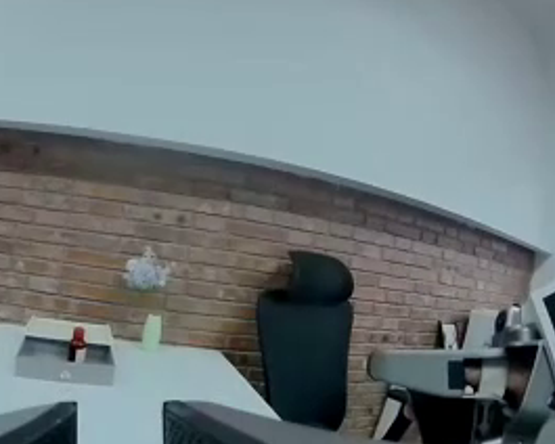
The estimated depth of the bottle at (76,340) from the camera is 63.7 centimeters.
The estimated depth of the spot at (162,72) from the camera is 92.5 centimeters.
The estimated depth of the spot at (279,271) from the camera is 125.1 centimeters.
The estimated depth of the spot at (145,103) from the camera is 89.5 centimeters.
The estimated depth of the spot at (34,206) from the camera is 82.7 centimeters.
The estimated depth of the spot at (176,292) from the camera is 105.5 centimeters.
